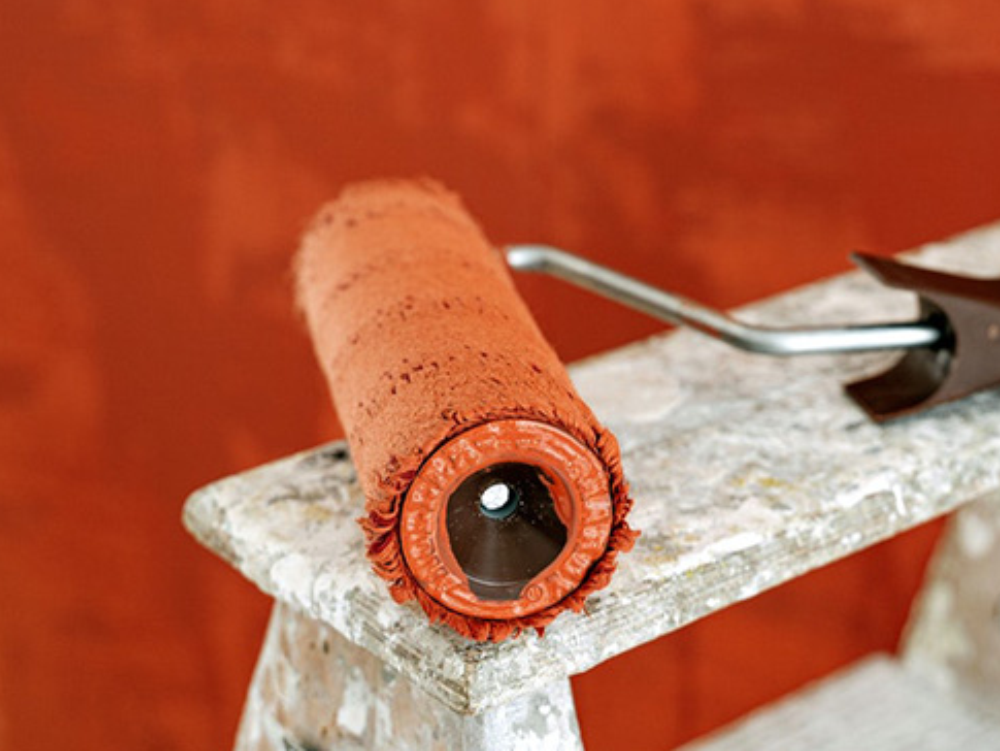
the ladder top platform distance from lens ... 628 millimetres
the roller core hole breadth ... 28 millimetres
the roller core hole depth (from camera) ... 551 millimetres
